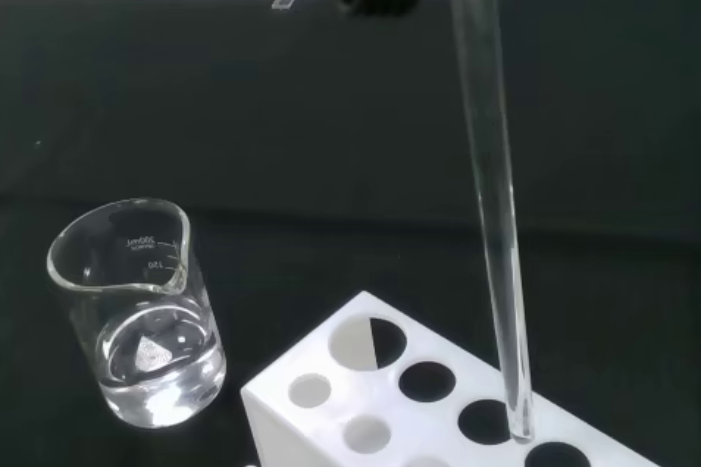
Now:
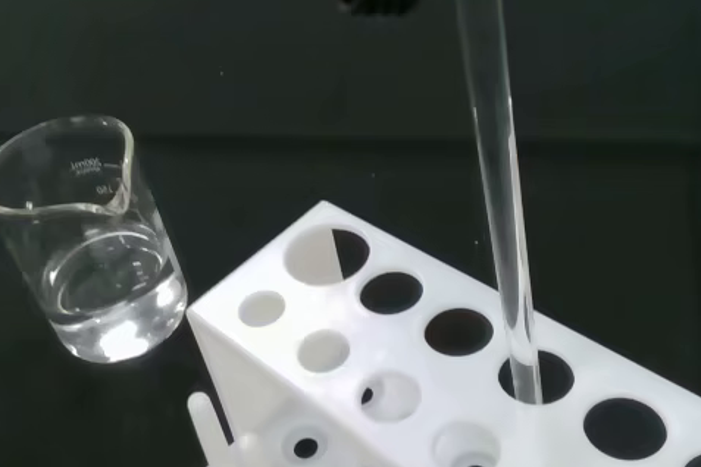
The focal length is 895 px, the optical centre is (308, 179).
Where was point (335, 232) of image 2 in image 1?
[373, 321]
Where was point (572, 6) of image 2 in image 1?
[584, 103]
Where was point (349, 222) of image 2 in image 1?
[386, 312]
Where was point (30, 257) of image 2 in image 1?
[87, 326]
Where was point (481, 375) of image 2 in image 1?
[509, 463]
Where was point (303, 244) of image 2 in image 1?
[345, 331]
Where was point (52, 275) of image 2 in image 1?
[105, 344]
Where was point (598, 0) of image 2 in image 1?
[608, 98]
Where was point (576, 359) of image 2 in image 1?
[594, 452]
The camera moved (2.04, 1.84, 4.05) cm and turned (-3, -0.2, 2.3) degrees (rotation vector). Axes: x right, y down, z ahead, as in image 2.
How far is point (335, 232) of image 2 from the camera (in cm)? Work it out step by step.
Same point in image 1: (373, 321)
Lens distortion: small
Without the rotation = (373, 321) rotated by (3, 0.2, -2.3) degrees = (380, 271)
Shift in x = 380 - 335 = 45 px
Pixels from centre = 380 - 308 = 72 px
Depth = (focal length * move right - pixels from centre * move ahead) / shift = (895 * 2.04 - 72 * 4.05) / 45 = (1825.8 - 291.6) / 45 = 1534.2 / 45 = 34.1 cm
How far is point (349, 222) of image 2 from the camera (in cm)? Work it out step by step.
Same point in image 1: (386, 312)
Lens distortion: small
Without the rotation = (386, 312) rotated by (3, 0.2, -2.3) degrees = (393, 261)
Shift in x = 393 - 349 = 44 px
Pixels from centre = 393 - 308 = 85 px
Depth = (focal length * move right - pixels from centre * move ahead) / shift = (895 * 2.04 - 85 * 4.05) / 44 = (1825.8 - 344.25) / 44 = 1481.55 / 44 = 33.7 cm
